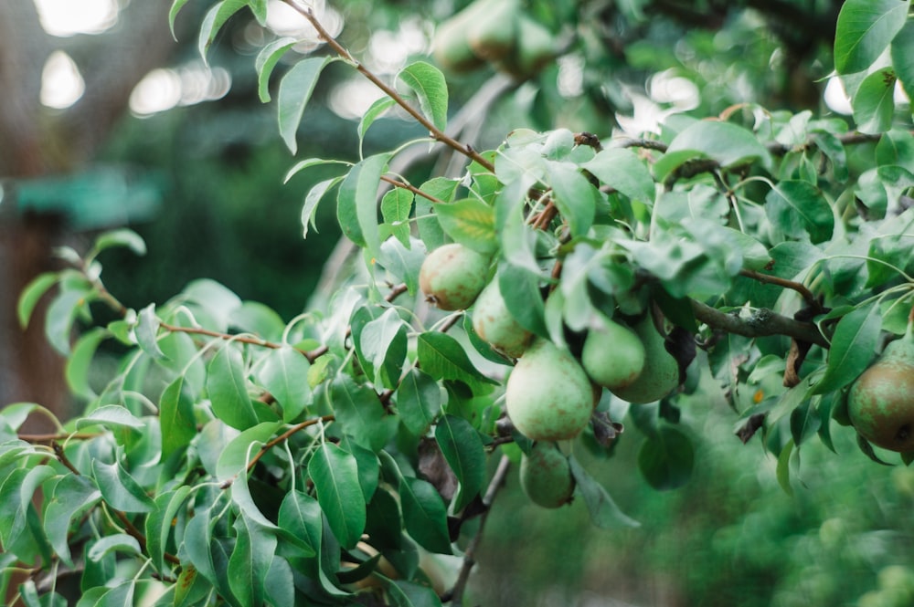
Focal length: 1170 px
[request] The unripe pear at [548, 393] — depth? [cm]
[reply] approximately 68.9 centimeters
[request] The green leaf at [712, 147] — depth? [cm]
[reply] approximately 70.8 centimeters
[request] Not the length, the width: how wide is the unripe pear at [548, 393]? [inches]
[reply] approximately 2.0 inches
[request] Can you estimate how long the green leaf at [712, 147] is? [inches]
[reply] approximately 2.7 inches
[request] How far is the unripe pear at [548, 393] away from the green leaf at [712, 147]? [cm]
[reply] approximately 18.0 centimeters
